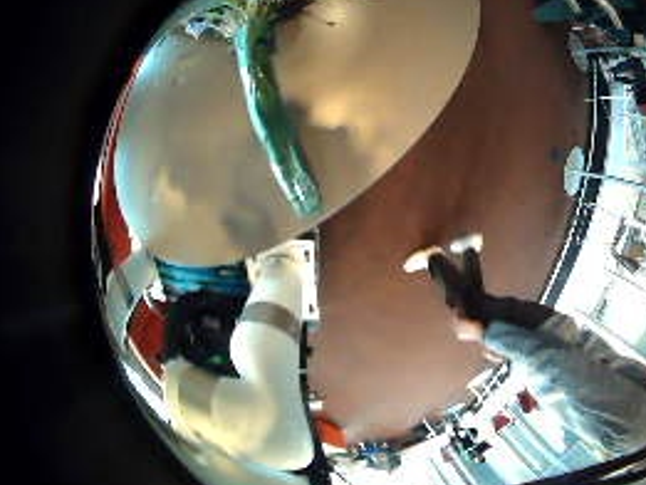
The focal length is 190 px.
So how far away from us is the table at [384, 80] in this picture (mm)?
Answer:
191 mm
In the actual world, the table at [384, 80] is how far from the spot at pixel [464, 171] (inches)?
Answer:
42.6 in
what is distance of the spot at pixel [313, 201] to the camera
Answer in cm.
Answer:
24.7 cm
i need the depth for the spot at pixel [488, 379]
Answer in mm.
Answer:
1811 mm
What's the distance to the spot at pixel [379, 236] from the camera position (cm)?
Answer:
111.7 cm
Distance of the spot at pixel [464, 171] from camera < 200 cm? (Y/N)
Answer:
Y
